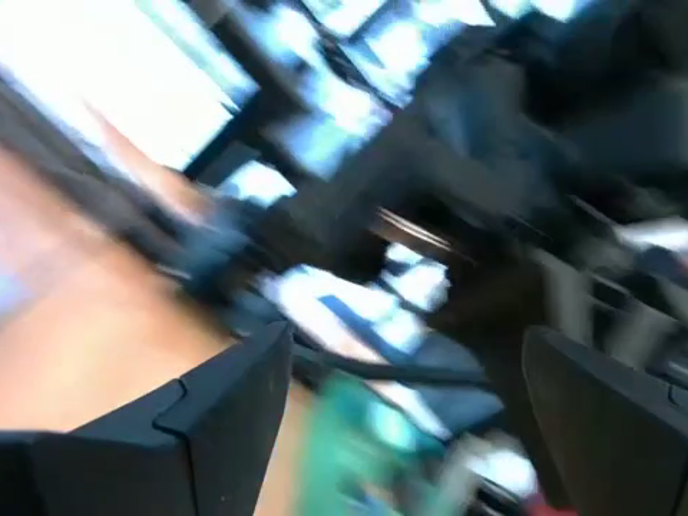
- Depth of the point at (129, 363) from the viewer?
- 0.391 m
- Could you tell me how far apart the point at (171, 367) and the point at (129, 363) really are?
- 0.040 m
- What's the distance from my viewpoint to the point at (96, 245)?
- 0.439 m
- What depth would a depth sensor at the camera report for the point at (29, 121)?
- 0.436 m
